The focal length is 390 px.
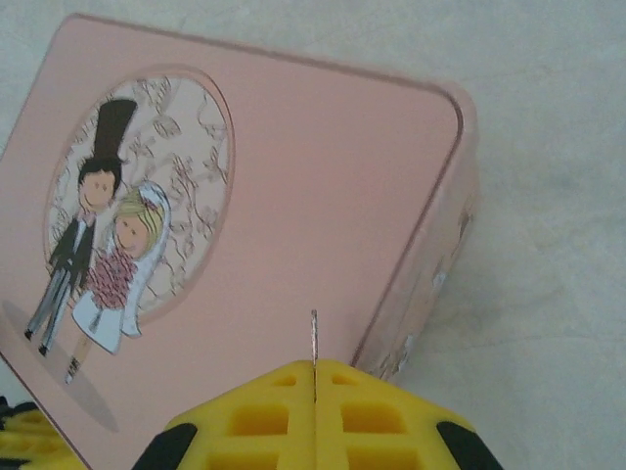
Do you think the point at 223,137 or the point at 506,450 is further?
the point at 506,450

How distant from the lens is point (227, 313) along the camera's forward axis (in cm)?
14.1

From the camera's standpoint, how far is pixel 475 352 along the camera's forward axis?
7.74 inches

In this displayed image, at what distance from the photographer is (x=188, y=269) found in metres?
0.152

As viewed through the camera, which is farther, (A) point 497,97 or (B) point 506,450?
(A) point 497,97

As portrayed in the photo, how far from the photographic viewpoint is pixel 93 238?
0.181 metres

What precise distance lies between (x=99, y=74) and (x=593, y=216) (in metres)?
0.259

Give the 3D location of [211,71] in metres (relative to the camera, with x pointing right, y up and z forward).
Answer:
(-0.041, 0.070, 0.163)

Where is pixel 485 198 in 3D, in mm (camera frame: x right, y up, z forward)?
(94, 20, 203)

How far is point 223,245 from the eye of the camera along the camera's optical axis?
0.480 feet

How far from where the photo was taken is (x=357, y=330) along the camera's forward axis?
0.387ft

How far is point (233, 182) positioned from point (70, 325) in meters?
0.106

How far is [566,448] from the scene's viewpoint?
17.8 cm

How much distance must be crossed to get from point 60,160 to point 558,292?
26.4 cm

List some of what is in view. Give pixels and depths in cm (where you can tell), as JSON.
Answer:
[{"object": "key", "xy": [315, 338]}, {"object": "tin", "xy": [323, 176], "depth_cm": 13.2}]

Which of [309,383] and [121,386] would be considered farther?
[121,386]

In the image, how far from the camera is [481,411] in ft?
0.630

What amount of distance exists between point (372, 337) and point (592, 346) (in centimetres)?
13.1
